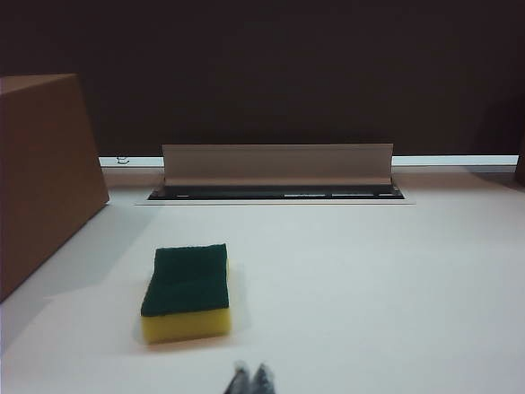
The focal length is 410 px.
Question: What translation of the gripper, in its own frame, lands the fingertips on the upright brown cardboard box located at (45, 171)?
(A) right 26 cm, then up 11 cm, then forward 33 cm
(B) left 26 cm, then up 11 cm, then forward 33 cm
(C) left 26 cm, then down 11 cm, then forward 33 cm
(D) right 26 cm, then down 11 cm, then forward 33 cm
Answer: C

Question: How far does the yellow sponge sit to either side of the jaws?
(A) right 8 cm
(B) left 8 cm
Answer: B

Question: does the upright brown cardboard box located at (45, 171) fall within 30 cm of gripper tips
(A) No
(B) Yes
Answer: A

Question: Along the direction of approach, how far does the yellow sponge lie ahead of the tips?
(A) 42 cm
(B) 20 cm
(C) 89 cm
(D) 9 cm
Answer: B

